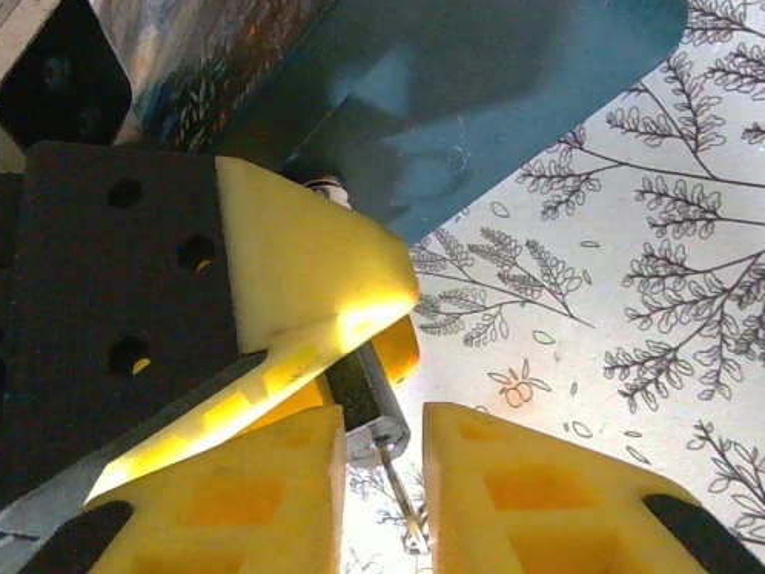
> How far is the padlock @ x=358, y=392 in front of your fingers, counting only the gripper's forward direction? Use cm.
0.9 centimeters
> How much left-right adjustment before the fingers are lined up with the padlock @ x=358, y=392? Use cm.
0.4 centimeters left
